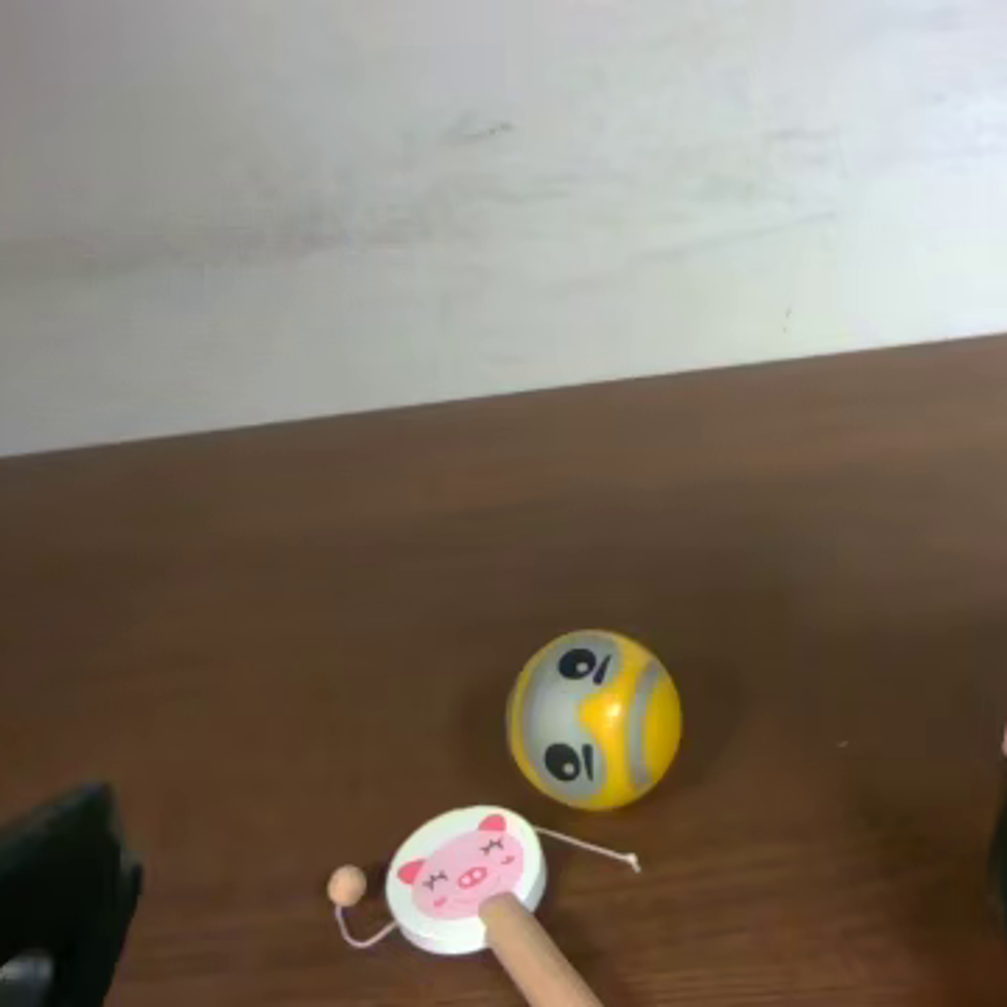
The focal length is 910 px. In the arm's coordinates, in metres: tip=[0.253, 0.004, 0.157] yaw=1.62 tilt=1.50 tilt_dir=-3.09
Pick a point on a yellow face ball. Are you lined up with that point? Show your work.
Yellow face ball: at (597, 697)
Where the gripper would land if it went straight down: below the picture
Offset right in the picture ≈ -0.006 m
Offset up in the picture ≈ 0.148 m
Picture right, in the arm's axes = (cos(yaw), sin(yaw)) = (cos(1.62), sin(1.62)) = (-0.049, 0.999)
Picture up, in the arm's axes = (-sin(yaw), cos(yaw)) = (-0.999, -0.049)
Move = offset right × picture right + offset up × picture up = -0.006 × (-0.049, 0.999) + 0.148 × (-0.999, -0.049) = (-0.148, -0.013) m
New position = tip + move = (0.253, 0.004) + (-0.148, -0.013) = (0.105, -0.009) m
Distance to move = √((-0.148)² + (-0.013)²) = 0.149 m
Lined up (within 0.02 m)? 0.149 ≥ 0.02, so no
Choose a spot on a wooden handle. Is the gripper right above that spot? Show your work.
Wooden handle: at (521, 941)
Where the gripper would land if it went straight down: below the picture
Offset right in the picture ≈ -0.032 m
Offset up in the picture ≈ 0.096 m
Picture right, in the arm's axes = (cos(yaw), sin(yaw)) = (cos(1.62), sin(1.62)) = (-0.049, 0.999)
Picture up, in the arm's axes = (-sin(yaw), cos(yaw)) = (-0.999, -0.049)
Move = offset right × picture right + offset up × picture up = -0.032 × (-0.049, 0.999) + 0.096 × (-0.999, -0.049) = (-0.094, -0.037) m
New position = tip + move = (0.253, 0.004) + (-0.094, -0.037) = (0.159, -0.033) m
Distance to move = √((-0.094)² + (-0.037)²) = 0.101 m
Lined up (within 0.02 m)? 0.101 ≥ 0.02, so no
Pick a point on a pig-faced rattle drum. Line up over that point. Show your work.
Pig-faced rattle drum: at (465, 876)
Where the gripper would land if it went straight down: below the picture
Offset right in the picture ≈ -0.051 m
Offset up in the picture ≈ 0.121 m
Picture right, in the arm's axes = (cos(yaw), sin(yaw)) = (cos(1.62), sin(1.62)) = (-0.049, 0.999)
Picture up, in the arm's axes = (-sin(yaw), cos(yaw)) = (-0.999, -0.049)
Move = offset right × picture right + offset up × picture up = -0.051 × (-0.049, 0.999) + 0.121 × (-0.999, -0.049) = (-0.118, -0.057) m
New position = tip + move = (0.253, 0.004) + (-0.118, -0.057) = (0.135, -0.053) m
Distance to move = √((-0.118)² + (-0.057)²) = 0.131 m
Already lined up (within 0.02 m)? 0.131 ≥ 0.02, so no
